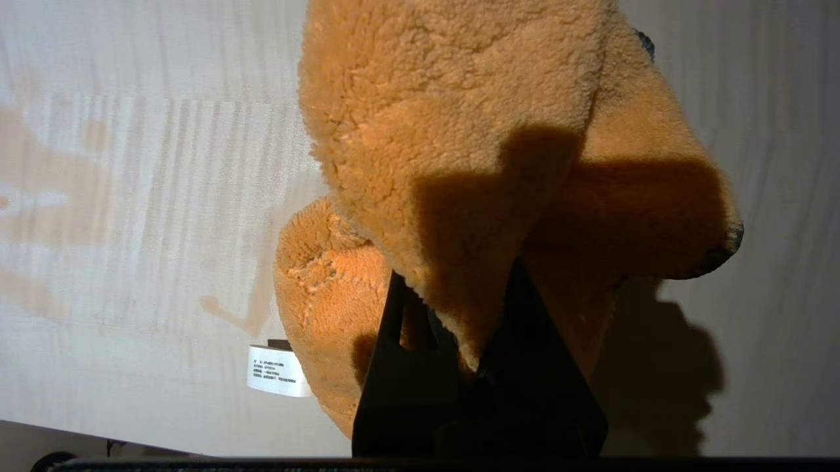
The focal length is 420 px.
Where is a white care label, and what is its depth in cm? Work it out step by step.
Position in the image: (275, 372)
Edges: (276, 393), (284, 350)
Span in the image = sqrt((284 - 276)**2 + (393 - 350)**2) = 44 px
Actual span ~ 2.5 cm
Depth = focal length * actual span / span in the image = 420 * 2.5 / 44 = 23.9 cm
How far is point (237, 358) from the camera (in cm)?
23.6
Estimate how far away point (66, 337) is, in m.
0.253
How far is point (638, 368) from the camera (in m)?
0.206
